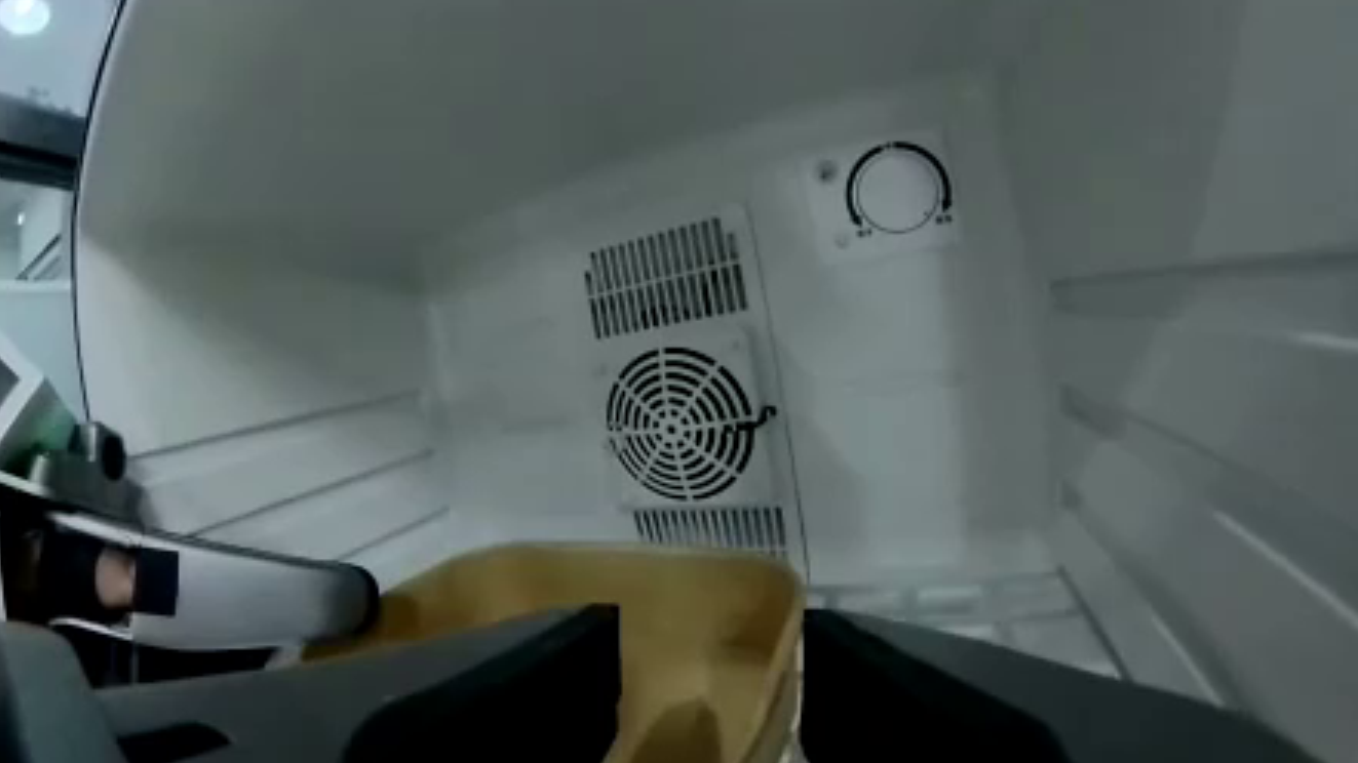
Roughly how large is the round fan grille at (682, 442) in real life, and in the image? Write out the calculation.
True span ≈ 7.8 cm
Opposite edges: (682, 349), (682, 499)
Span in pixels = 499 - 349 = 150 px
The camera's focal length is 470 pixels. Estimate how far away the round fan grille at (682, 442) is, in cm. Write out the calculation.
Depth = focal length * true span / span in pixels = 470 * 7.8 / 150 = 24.4 cm
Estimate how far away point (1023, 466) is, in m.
0.18
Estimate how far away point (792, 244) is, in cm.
20.8
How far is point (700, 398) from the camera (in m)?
0.22
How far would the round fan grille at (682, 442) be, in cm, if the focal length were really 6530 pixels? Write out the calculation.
Depth = focal length * true span / span in pixels = 6530 * 7.8 / 150 = 339.6 cm
